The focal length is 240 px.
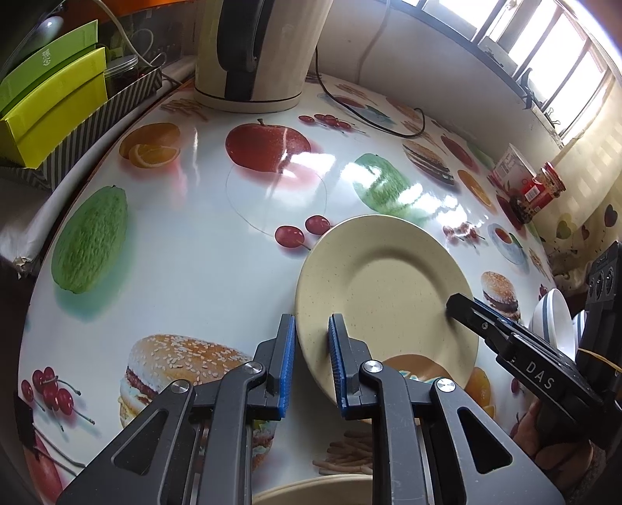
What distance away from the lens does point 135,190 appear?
14.7cm

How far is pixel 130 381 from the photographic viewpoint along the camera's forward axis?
96mm

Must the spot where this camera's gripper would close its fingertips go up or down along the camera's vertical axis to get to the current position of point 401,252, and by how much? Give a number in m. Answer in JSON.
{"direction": "up", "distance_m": 0.041}

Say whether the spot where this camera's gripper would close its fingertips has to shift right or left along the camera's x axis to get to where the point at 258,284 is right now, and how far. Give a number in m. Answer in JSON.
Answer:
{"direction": "left", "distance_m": 0.031}

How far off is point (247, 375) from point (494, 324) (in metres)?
0.149

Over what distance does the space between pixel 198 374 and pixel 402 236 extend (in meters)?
0.162

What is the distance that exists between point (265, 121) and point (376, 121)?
17.6 cm

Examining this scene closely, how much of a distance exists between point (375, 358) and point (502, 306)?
19.5 centimetres

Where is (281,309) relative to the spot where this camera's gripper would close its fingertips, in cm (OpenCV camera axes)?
(-1.7, -0.5, 1.2)

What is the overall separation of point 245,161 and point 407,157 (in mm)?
207

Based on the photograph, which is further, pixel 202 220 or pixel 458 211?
pixel 458 211

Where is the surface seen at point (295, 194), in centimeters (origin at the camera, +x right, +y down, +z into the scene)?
(-1.1, -5.3, 18.6)

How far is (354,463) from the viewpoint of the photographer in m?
0.108

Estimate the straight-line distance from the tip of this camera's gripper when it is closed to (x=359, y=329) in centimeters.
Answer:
3.2

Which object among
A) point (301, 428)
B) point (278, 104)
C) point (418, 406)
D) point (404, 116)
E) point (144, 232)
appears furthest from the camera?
point (404, 116)

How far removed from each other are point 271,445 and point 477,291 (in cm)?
23.0

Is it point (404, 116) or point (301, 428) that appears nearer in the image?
point (301, 428)

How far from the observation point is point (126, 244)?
0.129 metres

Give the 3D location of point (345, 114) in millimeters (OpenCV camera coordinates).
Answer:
(51, -204, 285)

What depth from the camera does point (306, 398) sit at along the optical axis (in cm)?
12.2

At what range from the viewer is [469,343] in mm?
144

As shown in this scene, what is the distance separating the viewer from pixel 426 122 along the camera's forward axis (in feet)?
1.255

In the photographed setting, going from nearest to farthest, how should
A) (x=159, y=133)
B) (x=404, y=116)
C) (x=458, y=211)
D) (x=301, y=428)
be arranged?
(x=301, y=428) → (x=159, y=133) → (x=458, y=211) → (x=404, y=116)

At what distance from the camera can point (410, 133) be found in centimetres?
32.1

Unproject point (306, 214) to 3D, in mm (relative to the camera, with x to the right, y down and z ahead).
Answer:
(-2, -35, 180)

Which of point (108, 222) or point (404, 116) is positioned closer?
point (108, 222)

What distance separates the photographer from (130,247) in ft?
0.423
